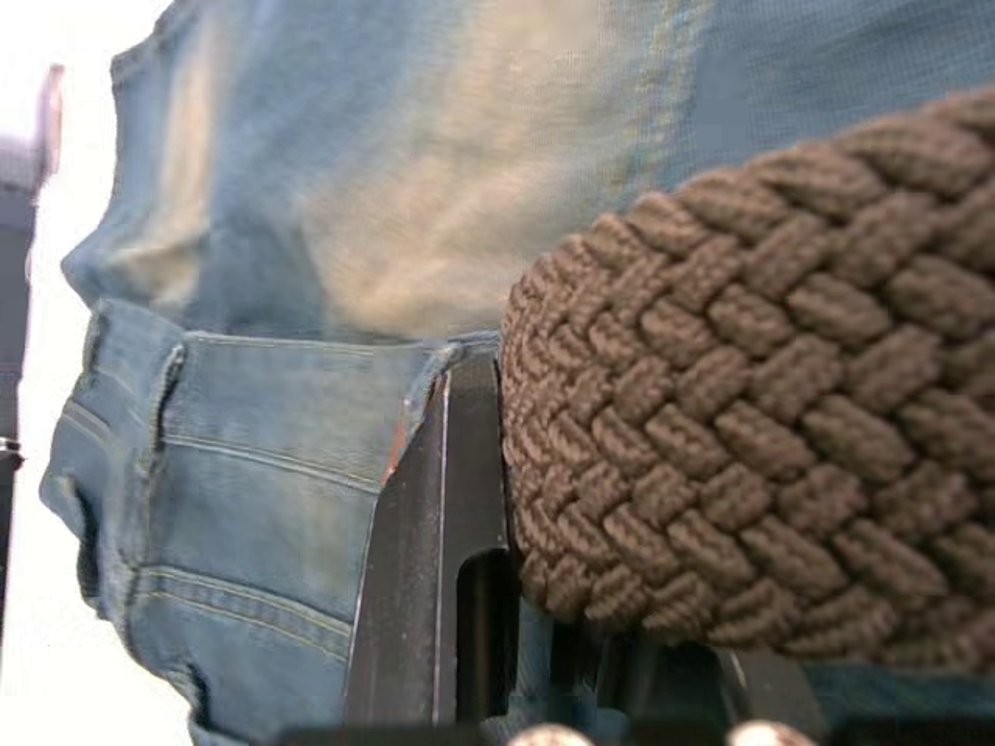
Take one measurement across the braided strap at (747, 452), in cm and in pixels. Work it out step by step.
Real size ≈ 4.5 cm
Endpoints: (747, 165), (747, 647)
Size in pixels = 647 − 165 = 482 px
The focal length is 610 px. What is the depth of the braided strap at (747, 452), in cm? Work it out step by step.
Depth = focal length × real size / size in pixels = 610 × 4.5 / 482 = 5.7 cm
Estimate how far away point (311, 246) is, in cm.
21.4
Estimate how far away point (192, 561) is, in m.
0.225
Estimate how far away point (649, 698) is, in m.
0.062
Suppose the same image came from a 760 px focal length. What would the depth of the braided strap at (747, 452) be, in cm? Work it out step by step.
Depth = focal length × real size / size in pixels = 760 × 4.5 / 482 = 7.1 cm
